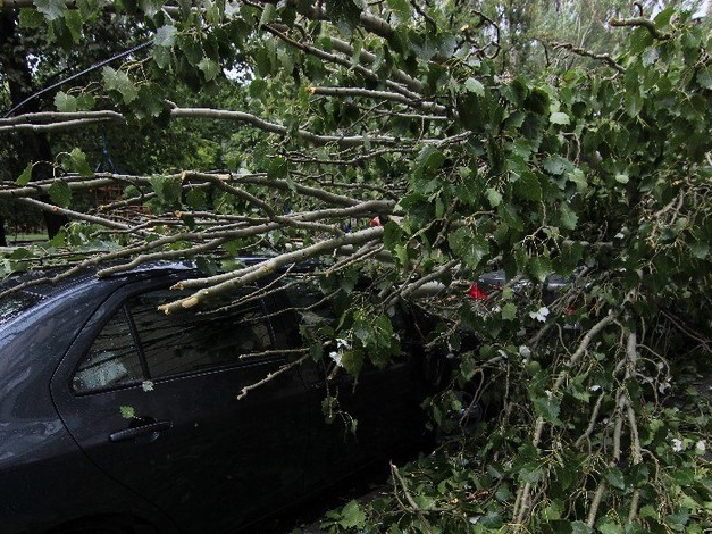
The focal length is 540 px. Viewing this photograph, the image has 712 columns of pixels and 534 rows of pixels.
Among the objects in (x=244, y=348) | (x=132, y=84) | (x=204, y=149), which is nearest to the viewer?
(x=132, y=84)

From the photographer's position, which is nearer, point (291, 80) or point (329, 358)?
point (329, 358)

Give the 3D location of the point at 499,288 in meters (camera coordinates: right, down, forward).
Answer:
(0.93, 0.14, 3.55)

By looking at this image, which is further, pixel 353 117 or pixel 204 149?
pixel 204 149

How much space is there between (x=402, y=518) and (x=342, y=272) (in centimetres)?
133

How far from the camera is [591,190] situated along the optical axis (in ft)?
13.3

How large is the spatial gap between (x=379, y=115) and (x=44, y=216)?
6993 mm

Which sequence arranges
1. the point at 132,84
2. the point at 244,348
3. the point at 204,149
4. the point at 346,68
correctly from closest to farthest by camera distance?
the point at 132,84, the point at 244,348, the point at 346,68, the point at 204,149

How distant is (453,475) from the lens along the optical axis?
10.4 feet

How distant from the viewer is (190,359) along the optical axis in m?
2.52

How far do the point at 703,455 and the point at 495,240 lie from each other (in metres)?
2.39

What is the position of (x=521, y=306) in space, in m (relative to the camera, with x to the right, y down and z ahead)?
(1.19, 0.28, 3.91)

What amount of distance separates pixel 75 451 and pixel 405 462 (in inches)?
87.7

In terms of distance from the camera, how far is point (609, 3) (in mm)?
12012

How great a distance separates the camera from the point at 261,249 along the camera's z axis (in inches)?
147

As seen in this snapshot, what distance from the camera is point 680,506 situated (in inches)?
99.7

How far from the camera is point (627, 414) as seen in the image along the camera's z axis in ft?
9.80

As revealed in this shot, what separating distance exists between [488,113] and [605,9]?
52.1 ft

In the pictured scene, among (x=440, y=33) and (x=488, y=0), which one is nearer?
(x=440, y=33)

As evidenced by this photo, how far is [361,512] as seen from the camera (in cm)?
277

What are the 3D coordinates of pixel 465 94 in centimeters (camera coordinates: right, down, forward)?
(46, -73, 231)

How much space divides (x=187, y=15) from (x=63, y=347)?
1.48 meters

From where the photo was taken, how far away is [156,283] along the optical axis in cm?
252
